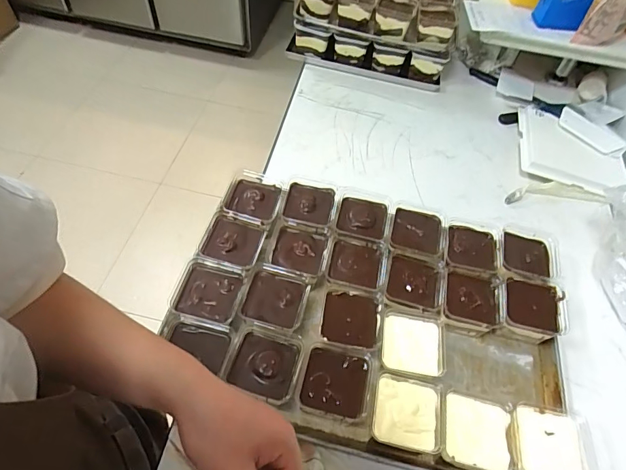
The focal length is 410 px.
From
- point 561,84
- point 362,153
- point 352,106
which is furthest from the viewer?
point 561,84

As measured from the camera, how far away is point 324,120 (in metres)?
0.939

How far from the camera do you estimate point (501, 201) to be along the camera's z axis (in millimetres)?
845

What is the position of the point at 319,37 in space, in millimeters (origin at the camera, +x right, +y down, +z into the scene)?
(16, -495, 1021)

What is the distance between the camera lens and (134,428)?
0.503m

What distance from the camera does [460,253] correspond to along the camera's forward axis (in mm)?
689

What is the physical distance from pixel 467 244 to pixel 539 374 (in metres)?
0.230

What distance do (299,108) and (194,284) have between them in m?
0.554

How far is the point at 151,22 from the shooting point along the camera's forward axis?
2344 mm

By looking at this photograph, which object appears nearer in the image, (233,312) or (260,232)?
(233,312)

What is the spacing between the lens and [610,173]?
869 millimetres

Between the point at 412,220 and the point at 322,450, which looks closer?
the point at 322,450

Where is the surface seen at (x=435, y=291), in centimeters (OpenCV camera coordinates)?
(19.5, 9.1, 64.9)

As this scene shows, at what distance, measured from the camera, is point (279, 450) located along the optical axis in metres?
0.327

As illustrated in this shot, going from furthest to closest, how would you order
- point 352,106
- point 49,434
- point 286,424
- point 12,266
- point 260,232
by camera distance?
point 352,106
point 260,232
point 286,424
point 12,266
point 49,434

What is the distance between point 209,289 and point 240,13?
242.1 centimetres

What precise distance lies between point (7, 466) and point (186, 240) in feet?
5.269

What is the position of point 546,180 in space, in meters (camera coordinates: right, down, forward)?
(0.500, -0.117, 0.871)

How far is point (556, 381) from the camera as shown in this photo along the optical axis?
2.049 feet

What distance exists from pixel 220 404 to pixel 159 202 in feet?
5.654

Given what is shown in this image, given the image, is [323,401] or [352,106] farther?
[352,106]

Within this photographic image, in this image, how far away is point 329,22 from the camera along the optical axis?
1.009 metres

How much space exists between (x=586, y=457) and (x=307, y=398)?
355 mm
